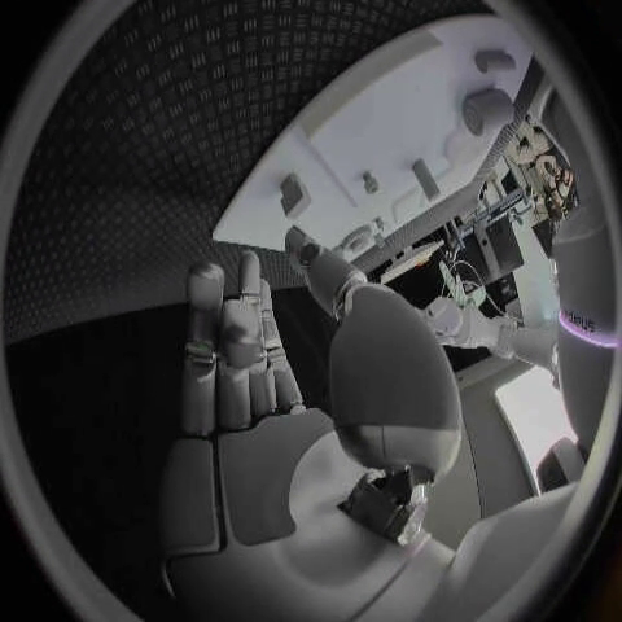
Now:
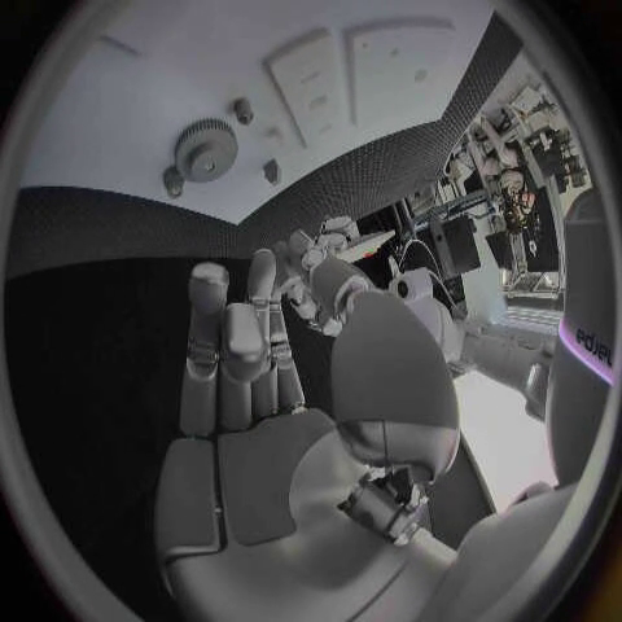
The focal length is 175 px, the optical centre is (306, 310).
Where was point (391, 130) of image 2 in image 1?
[441, 199]
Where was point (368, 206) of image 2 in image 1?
[423, 233]
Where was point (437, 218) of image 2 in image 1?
[481, 223]
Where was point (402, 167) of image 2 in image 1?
[447, 208]
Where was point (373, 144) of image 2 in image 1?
[430, 208]
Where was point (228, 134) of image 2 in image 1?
[370, 229]
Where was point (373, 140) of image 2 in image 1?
[430, 206]
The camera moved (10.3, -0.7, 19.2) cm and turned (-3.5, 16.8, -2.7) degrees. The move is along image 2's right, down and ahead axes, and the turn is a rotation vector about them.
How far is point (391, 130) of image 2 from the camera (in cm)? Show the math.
In image 1: (441, 199)
Lens distortion: too large to triangulate
Depth ≈ 18.7 cm
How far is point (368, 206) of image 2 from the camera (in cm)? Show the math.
In image 1: (423, 233)
Lens distortion: too large to triangulate
Depth ≈ 51.0 cm
